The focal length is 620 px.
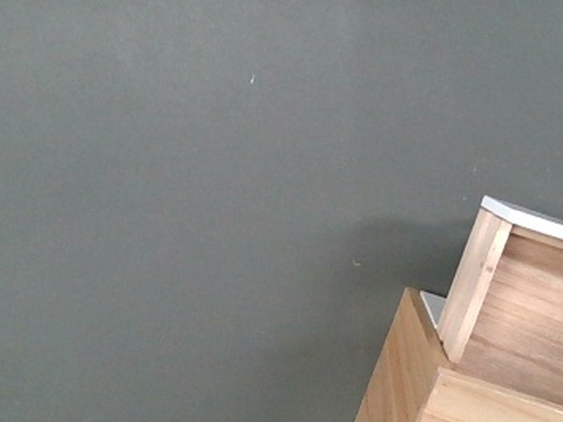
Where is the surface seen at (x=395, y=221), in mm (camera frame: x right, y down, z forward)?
(115, 11, 610)

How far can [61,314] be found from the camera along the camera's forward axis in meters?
0.659

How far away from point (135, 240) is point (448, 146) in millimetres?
327

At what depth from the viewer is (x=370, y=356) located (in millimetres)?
637

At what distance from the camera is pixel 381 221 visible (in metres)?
0.611

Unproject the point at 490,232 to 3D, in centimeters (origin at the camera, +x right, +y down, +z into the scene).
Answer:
(15.4, 1.6, 44.5)

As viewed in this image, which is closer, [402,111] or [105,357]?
[402,111]

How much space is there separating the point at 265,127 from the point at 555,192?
0.955 feet

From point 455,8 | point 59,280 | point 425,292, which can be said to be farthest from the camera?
point 59,280

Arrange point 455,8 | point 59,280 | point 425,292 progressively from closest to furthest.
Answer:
point 455,8 → point 425,292 → point 59,280

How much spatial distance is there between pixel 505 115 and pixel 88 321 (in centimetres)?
47.4

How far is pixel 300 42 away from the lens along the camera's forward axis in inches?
23.14

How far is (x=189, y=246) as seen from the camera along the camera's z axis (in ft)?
2.078

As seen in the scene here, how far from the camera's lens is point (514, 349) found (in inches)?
19.29

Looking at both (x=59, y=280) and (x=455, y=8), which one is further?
(x=59, y=280)

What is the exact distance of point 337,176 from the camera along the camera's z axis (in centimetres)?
60.7

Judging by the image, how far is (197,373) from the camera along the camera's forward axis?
658 millimetres

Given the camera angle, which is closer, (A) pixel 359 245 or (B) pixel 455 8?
(B) pixel 455 8

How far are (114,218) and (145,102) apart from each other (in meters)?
0.121

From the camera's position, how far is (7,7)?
23.88 inches

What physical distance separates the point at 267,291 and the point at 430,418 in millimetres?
257

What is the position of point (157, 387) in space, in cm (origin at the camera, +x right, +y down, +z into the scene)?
(-13.4, 19.3, 66.5)

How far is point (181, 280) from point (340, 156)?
0.207 metres
